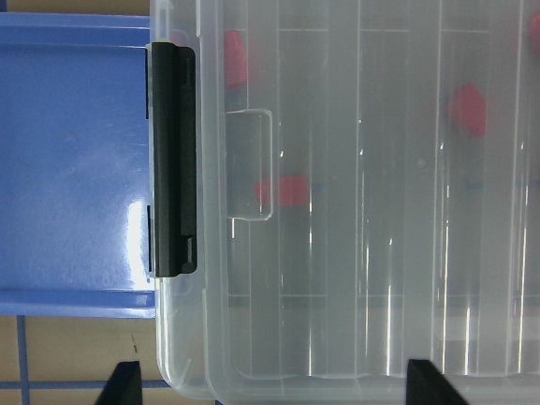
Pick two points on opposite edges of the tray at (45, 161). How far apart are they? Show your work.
Real size ≈ 33.7 cm
Edge pixels: (43, 14), (49, 315)
Apparent size = √((49 - 43)² + (315 - 14)²) = 301 px
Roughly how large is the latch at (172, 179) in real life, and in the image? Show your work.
Real size ≈ 17.7 cm
Edge pixels: (172, 44), (173, 276)
Apparent size = √((173 - 172)² + (276 - 44)²) = 232 px
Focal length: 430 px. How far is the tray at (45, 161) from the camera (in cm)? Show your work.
Distance = focal length · real size / apparent size = 430 · 33.7 / 301 = 48.1 cm
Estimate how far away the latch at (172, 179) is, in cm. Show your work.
Distance = focal length · real size / apparent size = 430 · 17.7 / 232 = 32.8 cm
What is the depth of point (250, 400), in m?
0.345
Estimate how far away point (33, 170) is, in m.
0.504
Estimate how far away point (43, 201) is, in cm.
50.6
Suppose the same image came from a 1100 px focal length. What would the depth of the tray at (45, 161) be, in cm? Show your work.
Distance = focal length · real size / apparent size = 1100 · 33.7 / 301 = 123.2 cm
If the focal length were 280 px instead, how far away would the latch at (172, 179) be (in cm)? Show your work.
Distance = focal length · real size / apparent size = 280 · 17.7 / 232 = 21.4 cm
